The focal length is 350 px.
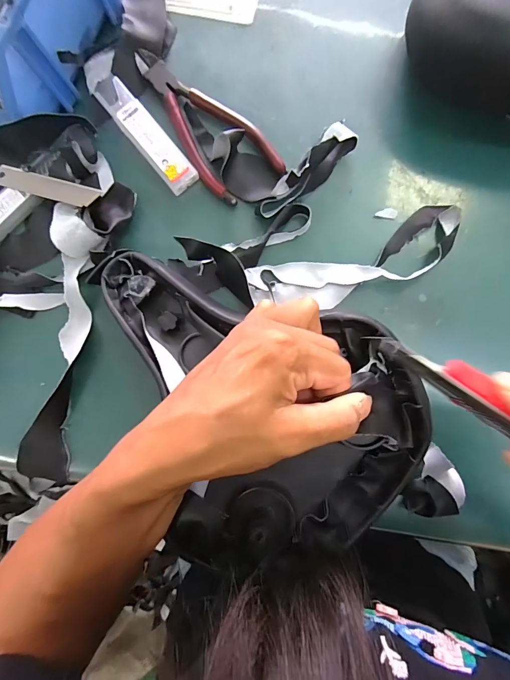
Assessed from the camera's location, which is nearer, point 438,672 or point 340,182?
point 438,672

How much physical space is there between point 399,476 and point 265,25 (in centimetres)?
37.6

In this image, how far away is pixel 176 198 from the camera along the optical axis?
300 millimetres

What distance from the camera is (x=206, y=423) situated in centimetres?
15.1

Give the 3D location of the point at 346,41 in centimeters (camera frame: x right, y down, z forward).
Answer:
(7.6, -24.6, 29.1)

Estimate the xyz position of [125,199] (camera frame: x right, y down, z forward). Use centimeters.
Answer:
(-10.7, -11.6, 29.2)

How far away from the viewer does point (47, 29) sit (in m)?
0.26

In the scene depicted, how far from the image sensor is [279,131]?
298mm

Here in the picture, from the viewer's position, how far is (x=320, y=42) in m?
0.29

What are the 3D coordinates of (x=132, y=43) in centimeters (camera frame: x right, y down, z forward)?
(-10.4, -25.1, 29.9)

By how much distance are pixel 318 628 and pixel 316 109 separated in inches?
13.74

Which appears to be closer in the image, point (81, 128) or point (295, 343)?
point (295, 343)

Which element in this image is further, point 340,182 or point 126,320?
point 340,182

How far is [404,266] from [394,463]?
15.2 cm

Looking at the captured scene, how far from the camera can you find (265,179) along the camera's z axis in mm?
301

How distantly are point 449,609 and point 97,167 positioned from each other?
0.48 meters

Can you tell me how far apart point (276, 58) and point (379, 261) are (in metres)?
0.20

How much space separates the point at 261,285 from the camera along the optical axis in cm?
28.1

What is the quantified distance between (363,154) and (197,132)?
0.462ft

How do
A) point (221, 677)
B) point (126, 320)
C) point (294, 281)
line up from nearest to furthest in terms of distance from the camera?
point (221, 677) < point (126, 320) < point (294, 281)

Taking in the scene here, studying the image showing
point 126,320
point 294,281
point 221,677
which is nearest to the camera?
point 221,677

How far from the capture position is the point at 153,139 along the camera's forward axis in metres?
0.29

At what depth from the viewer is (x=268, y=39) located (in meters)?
0.30
